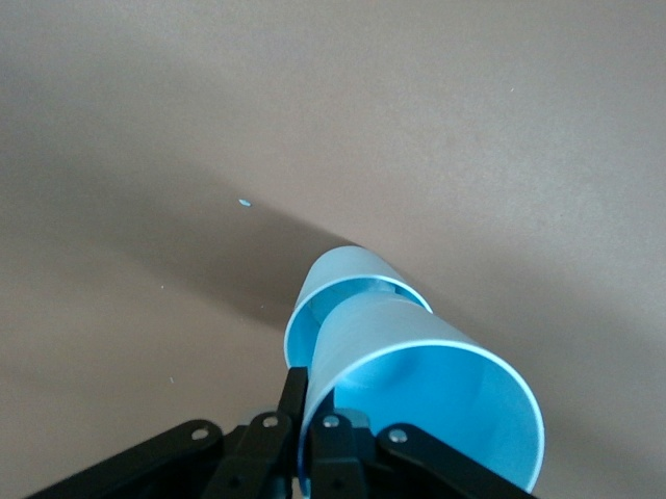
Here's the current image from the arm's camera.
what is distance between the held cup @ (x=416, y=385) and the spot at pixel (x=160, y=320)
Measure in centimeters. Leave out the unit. 17.8
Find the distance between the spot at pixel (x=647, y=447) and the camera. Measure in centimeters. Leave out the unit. 32.3
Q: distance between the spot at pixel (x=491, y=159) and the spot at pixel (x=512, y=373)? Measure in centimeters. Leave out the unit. 16.2
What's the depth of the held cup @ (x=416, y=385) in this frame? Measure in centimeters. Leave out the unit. 19.8
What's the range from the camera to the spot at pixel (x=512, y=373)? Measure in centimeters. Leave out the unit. 12.7
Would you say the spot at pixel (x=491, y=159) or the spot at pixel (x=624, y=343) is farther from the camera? spot at pixel (x=624, y=343)
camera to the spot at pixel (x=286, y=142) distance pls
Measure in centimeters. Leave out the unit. 24.3
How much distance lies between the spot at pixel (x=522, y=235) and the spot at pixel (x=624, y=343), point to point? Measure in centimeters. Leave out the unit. 12.1
